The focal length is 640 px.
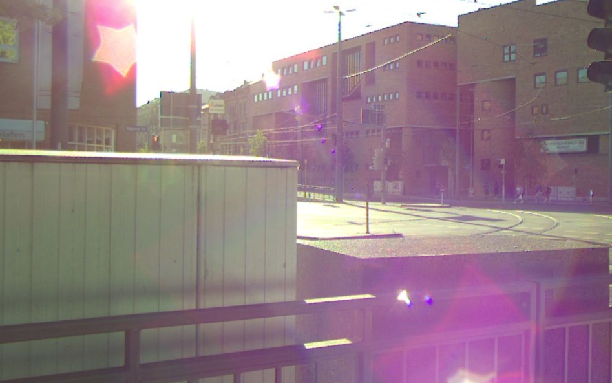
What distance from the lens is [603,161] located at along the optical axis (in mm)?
60863

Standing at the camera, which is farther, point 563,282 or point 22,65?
point 22,65

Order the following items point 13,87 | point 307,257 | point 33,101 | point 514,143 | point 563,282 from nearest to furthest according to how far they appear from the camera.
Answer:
point 563,282 < point 307,257 < point 33,101 < point 13,87 < point 514,143

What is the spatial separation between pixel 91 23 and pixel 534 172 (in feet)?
172

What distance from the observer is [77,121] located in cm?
2995

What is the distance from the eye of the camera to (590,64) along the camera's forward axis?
198 inches

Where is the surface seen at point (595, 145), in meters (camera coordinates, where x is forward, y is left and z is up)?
(61.74, -28.97, 4.34)

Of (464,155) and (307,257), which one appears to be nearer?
(307,257)

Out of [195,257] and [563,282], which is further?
[195,257]

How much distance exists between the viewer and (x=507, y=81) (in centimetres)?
7179

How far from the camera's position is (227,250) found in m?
13.5

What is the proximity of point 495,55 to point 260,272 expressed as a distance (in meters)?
66.9

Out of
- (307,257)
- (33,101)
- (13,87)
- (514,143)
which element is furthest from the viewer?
(514,143)

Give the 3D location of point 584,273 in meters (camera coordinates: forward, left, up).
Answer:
(10.36, -4.64, -1.31)

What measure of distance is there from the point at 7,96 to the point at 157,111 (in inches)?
310

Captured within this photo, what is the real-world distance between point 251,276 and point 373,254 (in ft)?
11.6

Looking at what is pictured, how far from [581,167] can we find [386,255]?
5664 centimetres

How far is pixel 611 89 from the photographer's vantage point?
5.04 metres

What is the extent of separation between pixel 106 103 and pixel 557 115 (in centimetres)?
5113

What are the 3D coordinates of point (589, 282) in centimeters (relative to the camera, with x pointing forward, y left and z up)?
(942, -430, -132)

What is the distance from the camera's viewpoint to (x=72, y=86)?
22.6 m

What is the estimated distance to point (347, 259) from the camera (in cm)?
1202

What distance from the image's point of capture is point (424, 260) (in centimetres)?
1203
